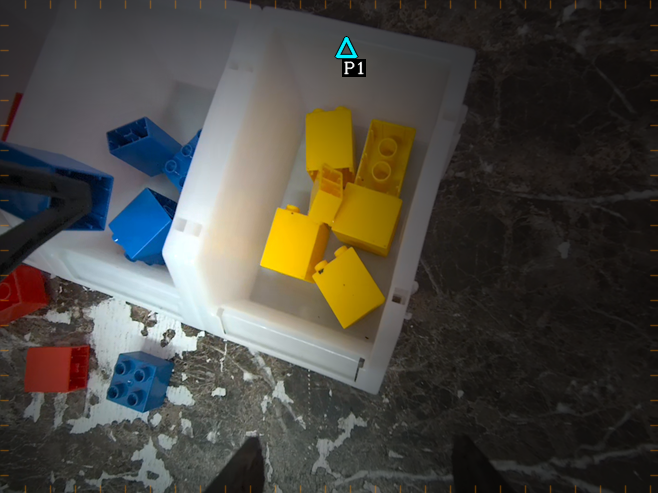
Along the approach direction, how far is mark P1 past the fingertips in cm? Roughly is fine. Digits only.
14
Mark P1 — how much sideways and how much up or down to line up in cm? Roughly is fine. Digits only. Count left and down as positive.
(0, -12)
